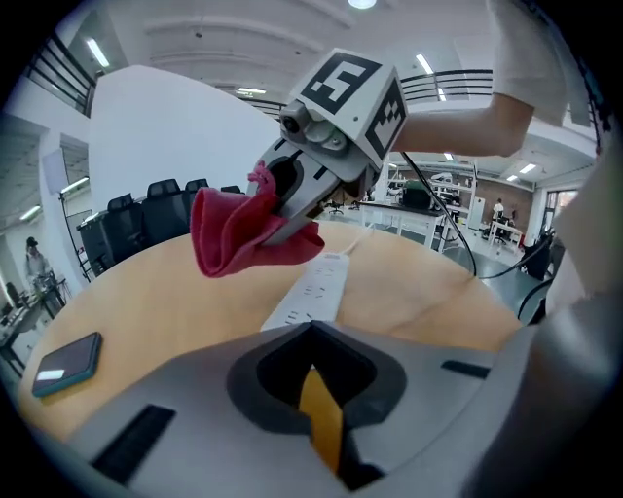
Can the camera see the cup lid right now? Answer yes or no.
No
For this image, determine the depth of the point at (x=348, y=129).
~91 millimetres
